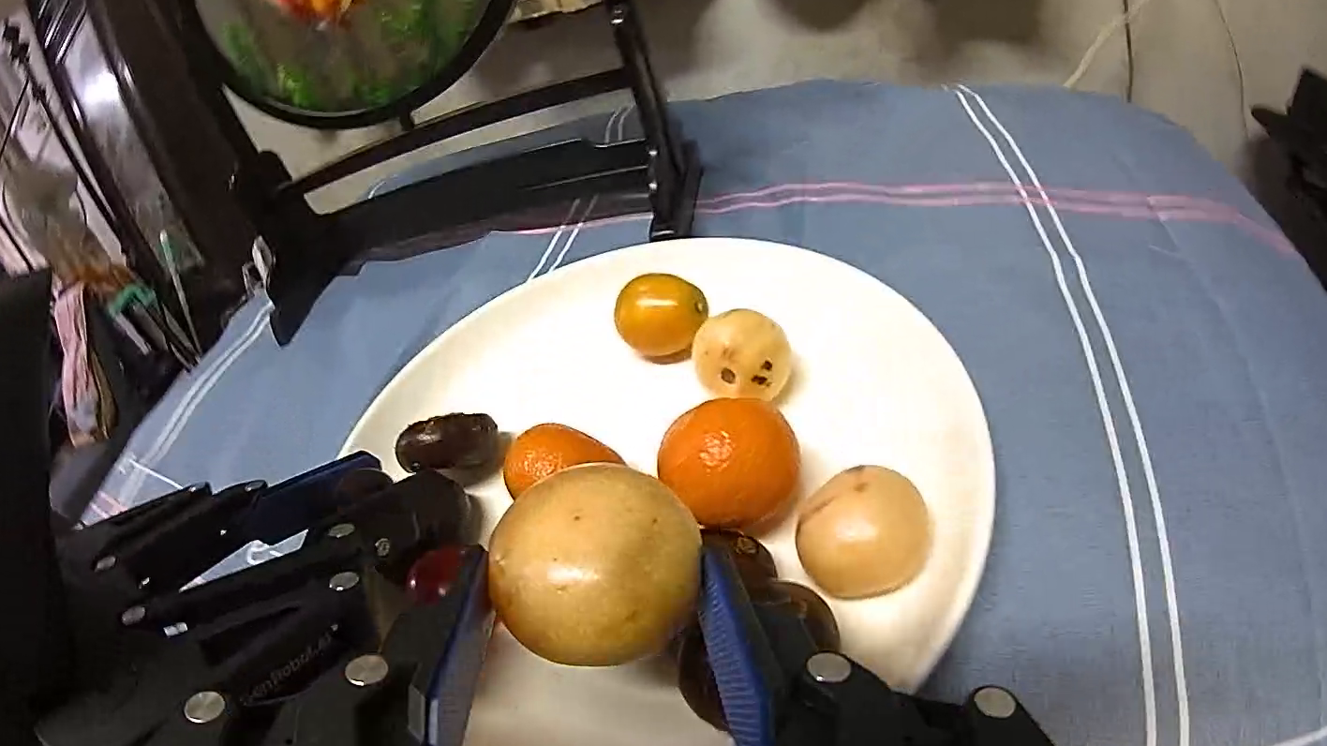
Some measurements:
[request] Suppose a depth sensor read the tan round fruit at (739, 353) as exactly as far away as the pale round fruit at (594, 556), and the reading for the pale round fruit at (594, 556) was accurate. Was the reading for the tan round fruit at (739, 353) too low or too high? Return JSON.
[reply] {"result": "too low"}
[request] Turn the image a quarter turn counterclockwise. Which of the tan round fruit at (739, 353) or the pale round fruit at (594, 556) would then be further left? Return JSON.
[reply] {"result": "the tan round fruit"}
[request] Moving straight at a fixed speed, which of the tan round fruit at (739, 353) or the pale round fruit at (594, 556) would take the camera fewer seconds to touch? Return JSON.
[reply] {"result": "the pale round fruit"}
